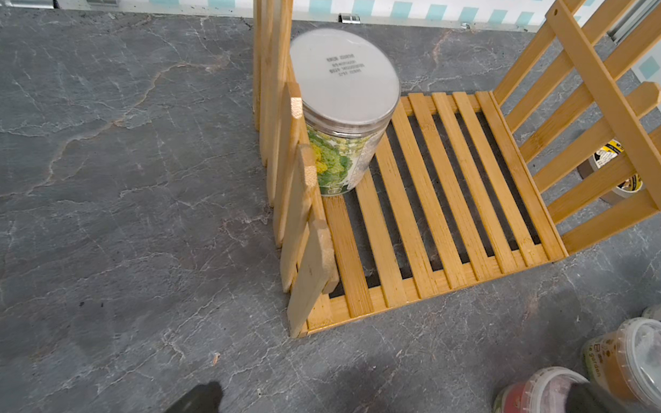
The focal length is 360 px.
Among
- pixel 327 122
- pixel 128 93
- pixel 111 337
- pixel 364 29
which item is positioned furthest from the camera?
pixel 364 29

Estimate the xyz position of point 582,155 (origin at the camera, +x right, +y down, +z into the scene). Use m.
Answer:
(0.249, -0.047, 0.318)

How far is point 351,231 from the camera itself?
1.032 ft

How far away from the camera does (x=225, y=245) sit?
0.316m

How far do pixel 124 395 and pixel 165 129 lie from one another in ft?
0.659

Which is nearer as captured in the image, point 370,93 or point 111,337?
point 370,93

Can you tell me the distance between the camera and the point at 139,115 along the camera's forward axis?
35.3 cm

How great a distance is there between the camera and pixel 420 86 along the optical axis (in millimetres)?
437

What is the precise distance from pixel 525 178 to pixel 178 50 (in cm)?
38.9

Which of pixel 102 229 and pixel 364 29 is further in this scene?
pixel 364 29

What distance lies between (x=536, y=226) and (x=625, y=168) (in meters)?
0.099

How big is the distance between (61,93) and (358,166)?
0.262m

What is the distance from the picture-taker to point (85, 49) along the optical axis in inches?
14.65

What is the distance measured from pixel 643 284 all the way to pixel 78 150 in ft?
1.922

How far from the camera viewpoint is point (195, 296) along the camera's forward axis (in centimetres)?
29.6

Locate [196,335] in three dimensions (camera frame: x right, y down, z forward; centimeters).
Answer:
(-9.4, 8.8, 28.5)

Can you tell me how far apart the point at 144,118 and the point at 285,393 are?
0.828 ft

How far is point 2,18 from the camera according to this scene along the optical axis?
0.371 metres

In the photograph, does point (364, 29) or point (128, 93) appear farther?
point (364, 29)

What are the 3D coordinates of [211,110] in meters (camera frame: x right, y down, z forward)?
(-0.109, -0.087, 0.368)

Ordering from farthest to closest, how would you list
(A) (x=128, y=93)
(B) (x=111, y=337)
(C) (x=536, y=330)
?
(A) (x=128, y=93)
(C) (x=536, y=330)
(B) (x=111, y=337)

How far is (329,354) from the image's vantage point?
0.291 m

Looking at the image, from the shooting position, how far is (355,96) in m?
0.251
